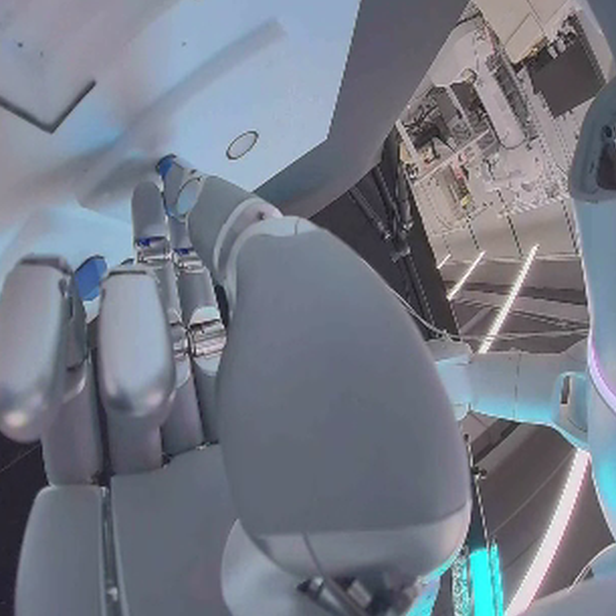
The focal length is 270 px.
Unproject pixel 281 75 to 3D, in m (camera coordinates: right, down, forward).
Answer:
(-0.010, -0.094, 0.119)

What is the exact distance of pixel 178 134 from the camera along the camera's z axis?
4.08 inches

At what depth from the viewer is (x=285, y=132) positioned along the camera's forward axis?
17.9cm

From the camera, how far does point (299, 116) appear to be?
0.562 ft

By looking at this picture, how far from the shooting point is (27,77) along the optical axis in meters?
0.028

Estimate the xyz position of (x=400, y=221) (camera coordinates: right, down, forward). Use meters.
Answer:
(0.246, -0.175, 0.685)

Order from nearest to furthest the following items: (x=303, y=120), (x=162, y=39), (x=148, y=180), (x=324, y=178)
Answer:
(x=162, y=39)
(x=148, y=180)
(x=303, y=120)
(x=324, y=178)

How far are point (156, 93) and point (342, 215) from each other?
63.0 centimetres

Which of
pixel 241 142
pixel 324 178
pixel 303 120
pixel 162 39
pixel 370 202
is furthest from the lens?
pixel 370 202

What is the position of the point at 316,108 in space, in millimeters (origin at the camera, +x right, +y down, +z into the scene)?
(10, -114, 177)

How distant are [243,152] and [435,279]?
1.429 meters

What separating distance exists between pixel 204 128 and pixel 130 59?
5.6 centimetres

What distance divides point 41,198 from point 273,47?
115mm

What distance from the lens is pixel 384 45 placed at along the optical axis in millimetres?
154

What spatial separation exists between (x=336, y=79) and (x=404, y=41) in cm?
6.8

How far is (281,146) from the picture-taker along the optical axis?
0.636 ft

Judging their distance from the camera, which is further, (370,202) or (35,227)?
(370,202)

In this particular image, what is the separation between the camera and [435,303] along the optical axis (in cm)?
137.7

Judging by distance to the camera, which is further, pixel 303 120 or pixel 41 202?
pixel 303 120

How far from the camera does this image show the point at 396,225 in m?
0.691

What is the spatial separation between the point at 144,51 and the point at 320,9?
0.259 ft

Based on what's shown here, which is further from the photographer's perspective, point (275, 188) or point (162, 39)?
point (275, 188)

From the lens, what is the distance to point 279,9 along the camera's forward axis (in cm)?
8.1
